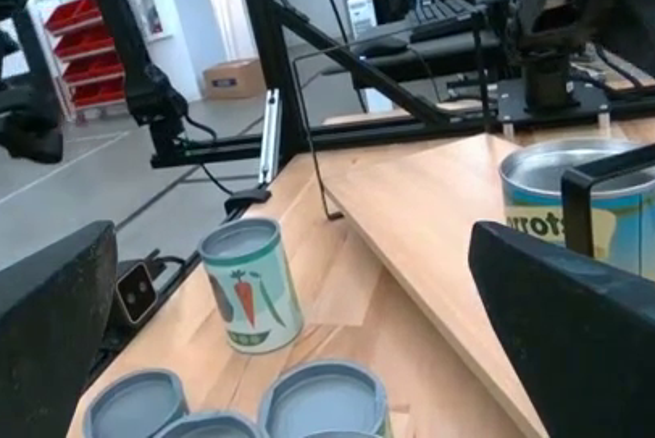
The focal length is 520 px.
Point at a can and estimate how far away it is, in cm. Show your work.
Location: (241, 249)
Endpoints: (233, 221), (275, 348)
Apparent size = sqrt((275 - 233)^2 + (348 - 221)^2) = 134 px
True size: about 10.1 cm
Depth = focal length * true size / apparent size = 520 * 10.1 / 134 = 39.2 cm
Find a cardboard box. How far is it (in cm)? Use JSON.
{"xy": [233, 80], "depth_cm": 513.6}
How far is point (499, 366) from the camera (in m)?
0.262
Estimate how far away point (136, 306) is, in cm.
45.9
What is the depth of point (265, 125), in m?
0.786
